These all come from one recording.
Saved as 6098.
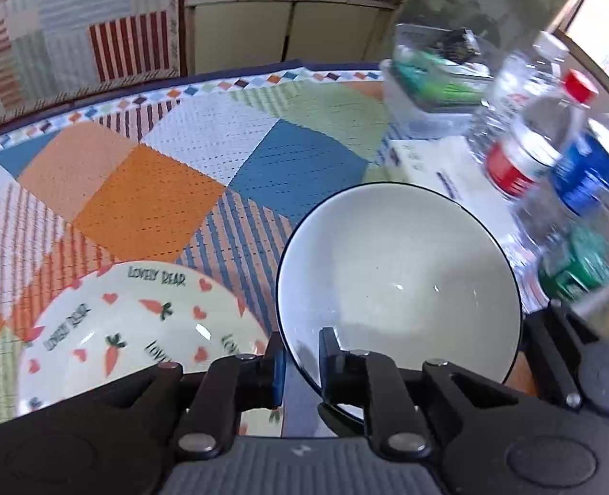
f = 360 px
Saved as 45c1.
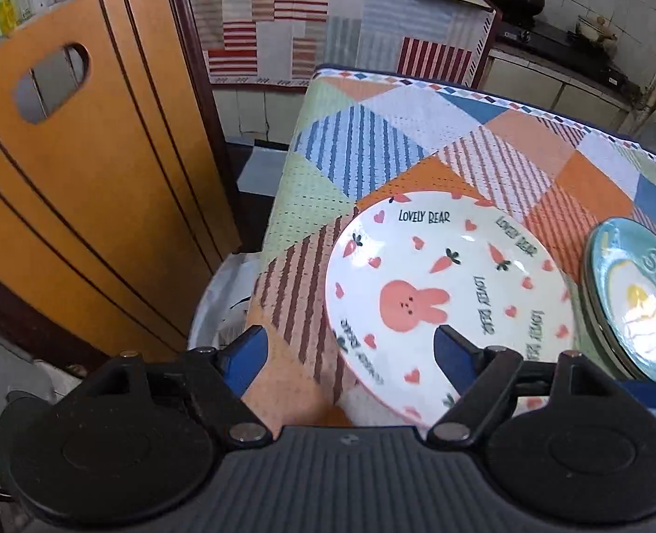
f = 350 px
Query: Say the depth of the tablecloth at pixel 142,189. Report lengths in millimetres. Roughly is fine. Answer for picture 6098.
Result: About 335 mm
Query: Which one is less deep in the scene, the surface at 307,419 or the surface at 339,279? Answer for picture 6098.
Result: The surface at 339,279
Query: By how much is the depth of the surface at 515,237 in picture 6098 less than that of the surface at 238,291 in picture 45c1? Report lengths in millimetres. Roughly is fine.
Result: 286 mm
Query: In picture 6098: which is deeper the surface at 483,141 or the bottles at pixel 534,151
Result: The surface at 483,141
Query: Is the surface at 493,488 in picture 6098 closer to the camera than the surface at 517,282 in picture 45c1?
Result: Yep
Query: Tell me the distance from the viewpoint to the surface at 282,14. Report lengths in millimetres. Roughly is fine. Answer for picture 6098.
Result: About 1009 mm
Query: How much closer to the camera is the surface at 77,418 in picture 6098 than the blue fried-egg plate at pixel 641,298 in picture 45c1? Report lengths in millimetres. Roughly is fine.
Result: 195 mm
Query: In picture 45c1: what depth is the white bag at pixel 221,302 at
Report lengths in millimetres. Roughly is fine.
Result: About 581 mm
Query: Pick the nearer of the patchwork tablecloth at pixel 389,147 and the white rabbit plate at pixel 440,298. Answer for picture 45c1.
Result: The white rabbit plate
